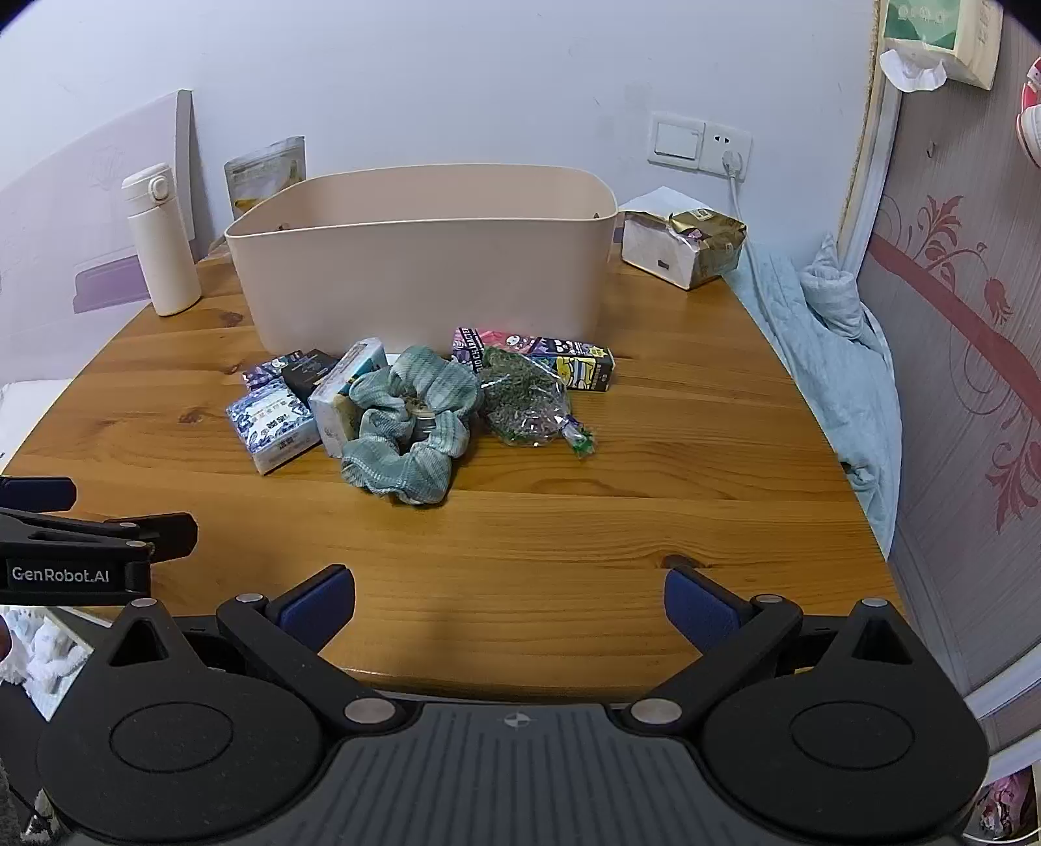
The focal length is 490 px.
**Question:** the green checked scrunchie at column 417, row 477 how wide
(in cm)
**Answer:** 6.7

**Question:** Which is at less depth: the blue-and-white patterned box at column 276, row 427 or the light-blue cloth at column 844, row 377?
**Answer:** blue-and-white patterned box

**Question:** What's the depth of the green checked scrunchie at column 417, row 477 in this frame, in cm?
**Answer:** 25.2

